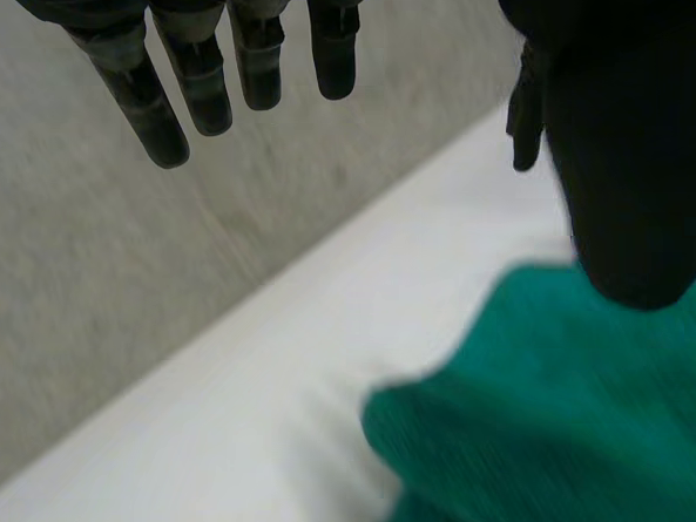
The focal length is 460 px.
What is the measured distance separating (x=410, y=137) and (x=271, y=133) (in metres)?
0.25

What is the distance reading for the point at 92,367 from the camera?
2.041 feet

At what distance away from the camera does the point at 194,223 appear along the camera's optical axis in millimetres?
663

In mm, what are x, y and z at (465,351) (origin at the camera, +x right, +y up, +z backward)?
(66, -51, -261)

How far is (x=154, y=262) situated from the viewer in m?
0.65

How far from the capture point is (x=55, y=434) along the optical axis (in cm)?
61.0

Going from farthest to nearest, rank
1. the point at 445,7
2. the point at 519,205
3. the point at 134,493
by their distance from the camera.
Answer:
1. the point at 445,7
2. the point at 519,205
3. the point at 134,493

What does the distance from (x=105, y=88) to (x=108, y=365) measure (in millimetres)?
372

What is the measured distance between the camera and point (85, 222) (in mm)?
603

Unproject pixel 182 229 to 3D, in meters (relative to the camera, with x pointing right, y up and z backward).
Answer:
(-0.236, 0.045, -0.657)

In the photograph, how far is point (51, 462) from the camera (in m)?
0.56

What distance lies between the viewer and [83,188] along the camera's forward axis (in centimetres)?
59.8

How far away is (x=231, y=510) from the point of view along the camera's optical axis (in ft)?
0.99

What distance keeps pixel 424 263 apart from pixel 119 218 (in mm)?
422

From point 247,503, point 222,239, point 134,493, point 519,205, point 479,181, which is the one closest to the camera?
point 247,503

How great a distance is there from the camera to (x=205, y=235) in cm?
67.1

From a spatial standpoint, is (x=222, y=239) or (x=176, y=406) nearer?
(x=176, y=406)

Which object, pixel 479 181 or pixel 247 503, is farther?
pixel 479 181

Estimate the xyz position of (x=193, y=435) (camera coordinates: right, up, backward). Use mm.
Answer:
(-140, -158, -416)

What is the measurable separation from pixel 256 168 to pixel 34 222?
0.978 feet

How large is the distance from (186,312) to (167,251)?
0.304ft

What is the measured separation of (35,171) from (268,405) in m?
0.44

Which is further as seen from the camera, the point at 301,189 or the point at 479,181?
the point at 301,189
